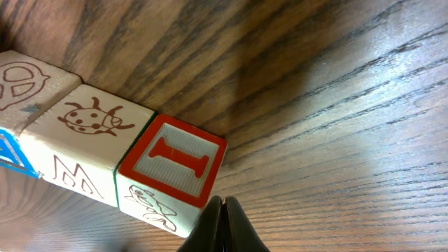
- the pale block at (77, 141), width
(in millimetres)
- That'd be about 30 mm.
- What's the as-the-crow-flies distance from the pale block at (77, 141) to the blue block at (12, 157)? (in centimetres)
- That's roughly 3.0 cm.
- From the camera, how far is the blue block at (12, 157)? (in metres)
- Depth: 0.081 m.
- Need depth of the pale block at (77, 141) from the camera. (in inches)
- Depth: 2.9 in.
